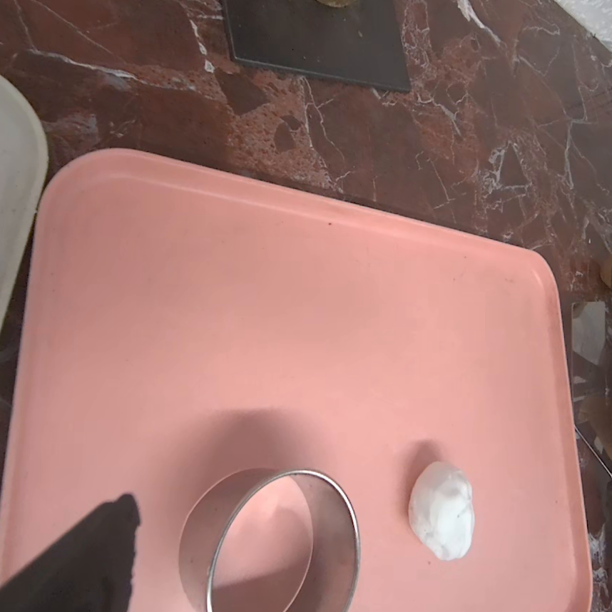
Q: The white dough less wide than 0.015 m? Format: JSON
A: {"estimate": false}
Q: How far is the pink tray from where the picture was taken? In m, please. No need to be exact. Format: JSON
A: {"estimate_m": 0.24}
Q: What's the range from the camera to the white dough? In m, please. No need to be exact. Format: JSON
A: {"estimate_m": 0.27}
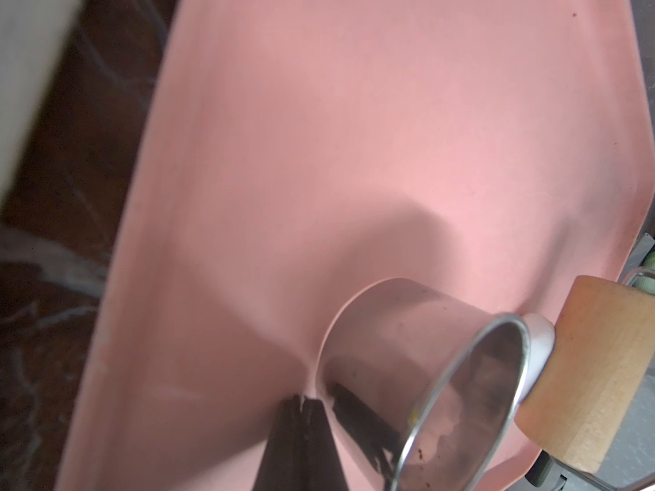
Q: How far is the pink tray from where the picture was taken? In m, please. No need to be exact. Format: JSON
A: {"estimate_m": 0.08}
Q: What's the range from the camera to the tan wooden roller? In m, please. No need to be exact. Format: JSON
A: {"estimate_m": 0.15}
